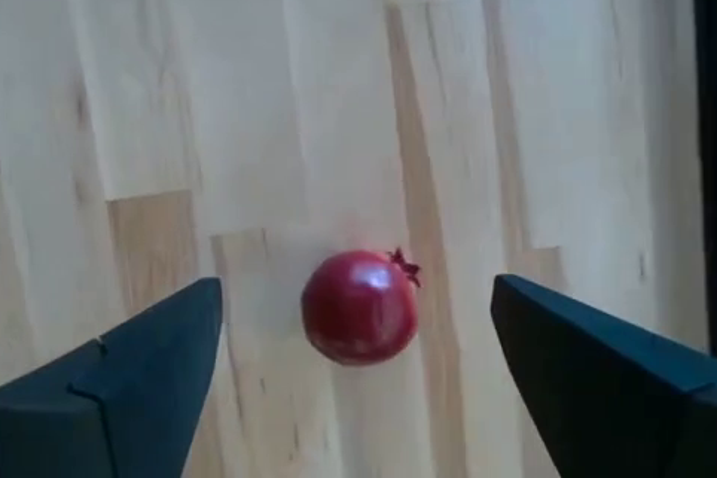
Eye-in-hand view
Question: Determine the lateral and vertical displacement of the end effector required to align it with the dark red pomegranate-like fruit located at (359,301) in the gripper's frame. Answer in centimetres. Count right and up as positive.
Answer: [0.5, -4.6]

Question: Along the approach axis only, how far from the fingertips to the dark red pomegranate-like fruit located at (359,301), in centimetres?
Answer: 7.2

